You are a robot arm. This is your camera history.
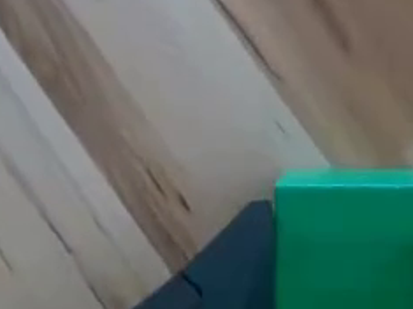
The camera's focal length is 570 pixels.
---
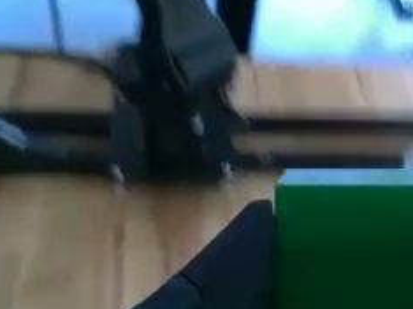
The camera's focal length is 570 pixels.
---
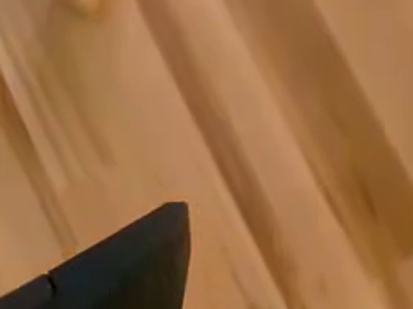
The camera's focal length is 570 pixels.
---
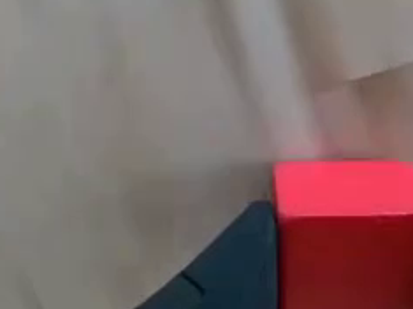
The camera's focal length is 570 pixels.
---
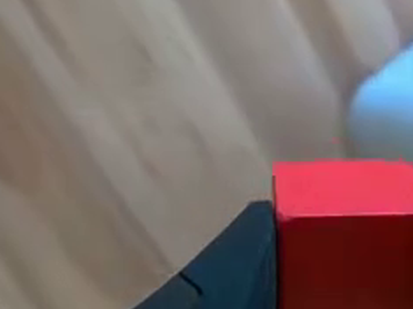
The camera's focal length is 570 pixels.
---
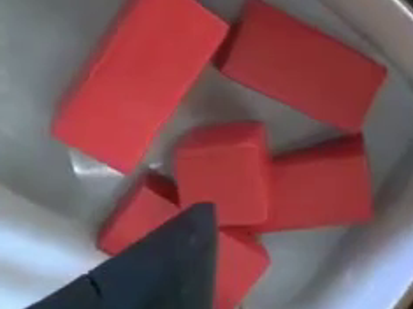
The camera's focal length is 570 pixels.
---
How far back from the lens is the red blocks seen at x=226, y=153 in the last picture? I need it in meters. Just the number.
0.210
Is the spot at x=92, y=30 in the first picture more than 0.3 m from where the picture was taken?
No
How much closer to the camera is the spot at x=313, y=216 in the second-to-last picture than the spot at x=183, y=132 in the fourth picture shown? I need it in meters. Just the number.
0.034
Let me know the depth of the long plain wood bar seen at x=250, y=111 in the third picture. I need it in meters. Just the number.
0.308
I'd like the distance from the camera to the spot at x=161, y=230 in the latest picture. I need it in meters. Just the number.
0.095
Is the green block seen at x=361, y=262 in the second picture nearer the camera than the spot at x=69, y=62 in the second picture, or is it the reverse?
green block seen at x=361, y=262 in the second picture
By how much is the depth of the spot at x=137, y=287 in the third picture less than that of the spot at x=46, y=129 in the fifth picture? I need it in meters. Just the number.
0.135
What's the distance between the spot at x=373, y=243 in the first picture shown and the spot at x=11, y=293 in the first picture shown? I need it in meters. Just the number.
0.090
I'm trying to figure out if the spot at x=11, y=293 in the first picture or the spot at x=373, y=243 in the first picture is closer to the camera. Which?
spot at x=373, y=243 in the first picture
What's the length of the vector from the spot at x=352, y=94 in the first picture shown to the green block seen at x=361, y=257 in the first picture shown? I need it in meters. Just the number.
0.043
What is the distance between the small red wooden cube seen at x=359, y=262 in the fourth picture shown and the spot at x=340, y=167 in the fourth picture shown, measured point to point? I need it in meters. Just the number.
0.027
